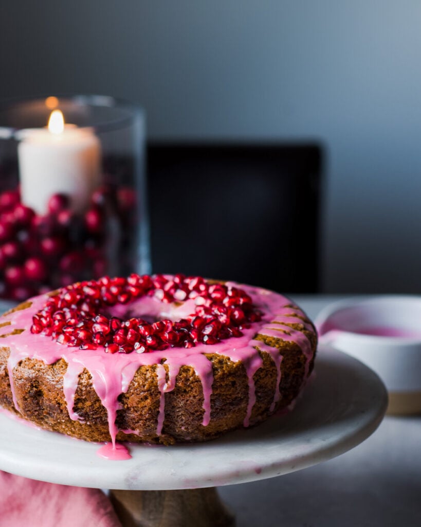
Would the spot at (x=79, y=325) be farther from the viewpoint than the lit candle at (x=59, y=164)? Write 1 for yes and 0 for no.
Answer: 0
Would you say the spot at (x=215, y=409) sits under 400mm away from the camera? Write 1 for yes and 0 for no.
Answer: 0
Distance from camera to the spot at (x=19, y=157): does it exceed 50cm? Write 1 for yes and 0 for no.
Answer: 1
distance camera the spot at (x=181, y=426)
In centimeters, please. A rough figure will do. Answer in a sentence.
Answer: The range from the camera to the spot at (x=181, y=426) is 81cm.
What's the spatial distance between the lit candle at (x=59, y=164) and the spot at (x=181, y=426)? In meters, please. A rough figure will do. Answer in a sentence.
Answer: A straight line from the lit candle at (x=59, y=164) to the spot at (x=181, y=426) would be 0.43m long.
